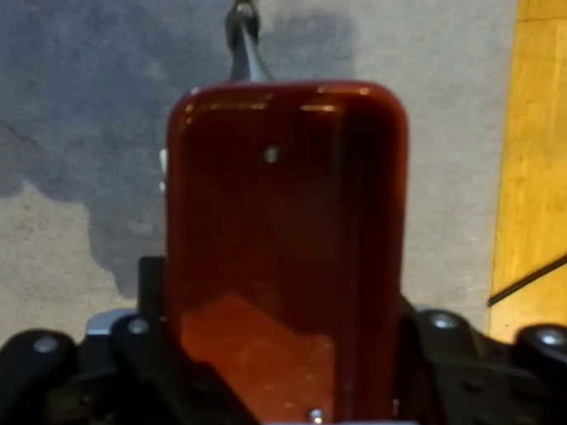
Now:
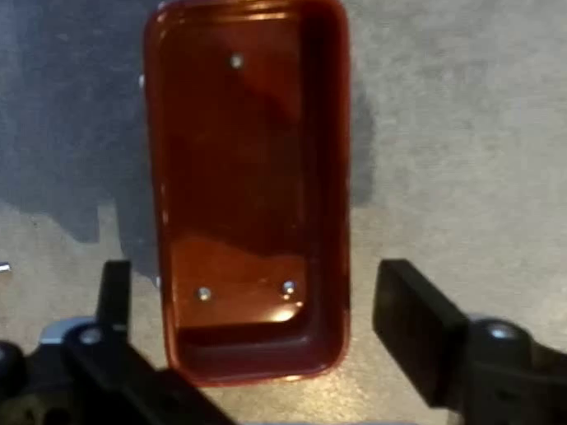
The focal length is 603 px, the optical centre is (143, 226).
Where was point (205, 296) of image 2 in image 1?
moved
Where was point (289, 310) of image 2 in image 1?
moved
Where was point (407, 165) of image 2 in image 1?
out of view
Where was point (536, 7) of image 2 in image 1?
out of view
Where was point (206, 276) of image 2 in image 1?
moved
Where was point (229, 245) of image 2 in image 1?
moved
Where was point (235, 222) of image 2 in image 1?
moved
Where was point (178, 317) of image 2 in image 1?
moved
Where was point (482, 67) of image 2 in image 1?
out of view
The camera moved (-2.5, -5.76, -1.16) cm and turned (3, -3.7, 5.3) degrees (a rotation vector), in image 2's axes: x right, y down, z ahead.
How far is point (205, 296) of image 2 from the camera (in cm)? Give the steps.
Same point in image 1: it moved, so can't triangulate
Depth ~ 16.9 cm
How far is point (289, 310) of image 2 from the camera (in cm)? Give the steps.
Same point in image 1: it moved, so can't triangulate
Depth ~ 17.0 cm
